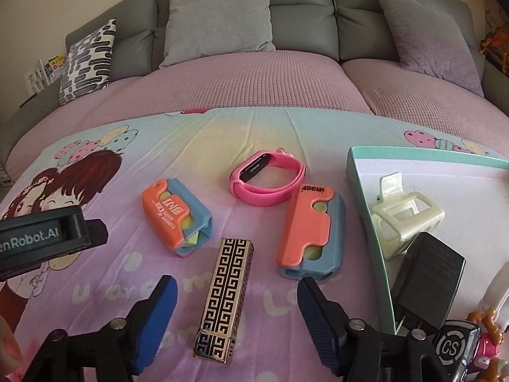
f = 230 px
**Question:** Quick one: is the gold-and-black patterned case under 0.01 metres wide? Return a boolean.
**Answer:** False

